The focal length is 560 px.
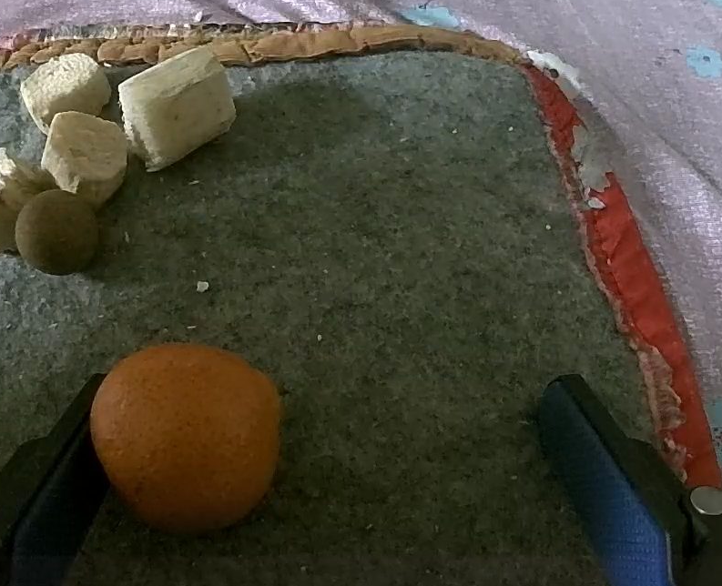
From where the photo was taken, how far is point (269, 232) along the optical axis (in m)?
0.14

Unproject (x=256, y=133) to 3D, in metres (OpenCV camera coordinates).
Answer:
(-0.031, -0.046, 0.158)

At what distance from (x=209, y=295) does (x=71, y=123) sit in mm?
62

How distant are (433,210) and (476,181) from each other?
0.65 inches

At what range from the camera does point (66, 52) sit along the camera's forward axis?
169mm

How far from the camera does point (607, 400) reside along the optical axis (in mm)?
119

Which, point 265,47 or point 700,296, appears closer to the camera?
point 700,296

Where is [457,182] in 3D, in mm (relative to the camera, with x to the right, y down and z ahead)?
(27, -30, 150)

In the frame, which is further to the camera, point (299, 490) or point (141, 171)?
point (141, 171)

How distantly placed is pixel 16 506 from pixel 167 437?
2.7 cm

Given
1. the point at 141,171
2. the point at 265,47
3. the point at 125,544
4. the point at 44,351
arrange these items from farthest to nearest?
1. the point at 265,47
2. the point at 141,171
3. the point at 44,351
4. the point at 125,544

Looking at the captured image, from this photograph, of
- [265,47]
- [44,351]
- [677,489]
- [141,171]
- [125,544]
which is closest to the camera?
[677,489]

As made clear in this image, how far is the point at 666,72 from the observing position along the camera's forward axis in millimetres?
195

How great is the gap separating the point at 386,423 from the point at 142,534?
2.21 inches

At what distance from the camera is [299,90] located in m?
0.17

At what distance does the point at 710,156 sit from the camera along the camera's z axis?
17.0 cm

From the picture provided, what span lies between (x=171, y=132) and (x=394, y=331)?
3.03 inches

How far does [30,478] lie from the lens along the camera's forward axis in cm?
7.4

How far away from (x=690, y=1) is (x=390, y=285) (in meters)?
0.24

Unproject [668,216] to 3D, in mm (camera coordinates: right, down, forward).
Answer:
(95, -21, 153)

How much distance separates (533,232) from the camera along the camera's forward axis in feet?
0.46

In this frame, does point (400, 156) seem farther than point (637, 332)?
Yes

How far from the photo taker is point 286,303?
130mm
